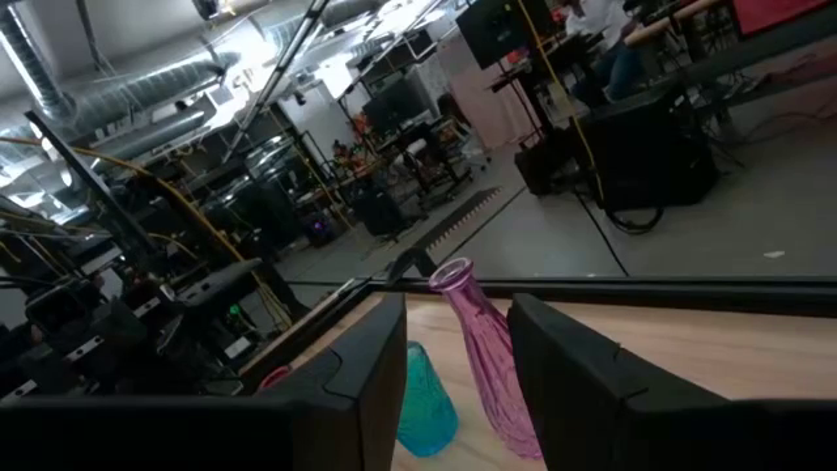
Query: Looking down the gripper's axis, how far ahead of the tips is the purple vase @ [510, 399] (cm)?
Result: 12.4
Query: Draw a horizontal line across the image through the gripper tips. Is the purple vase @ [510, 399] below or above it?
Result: below
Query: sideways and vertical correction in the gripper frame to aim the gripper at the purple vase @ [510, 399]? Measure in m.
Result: 0.046 to the right and 0.139 down
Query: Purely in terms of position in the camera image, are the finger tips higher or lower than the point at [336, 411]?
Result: higher
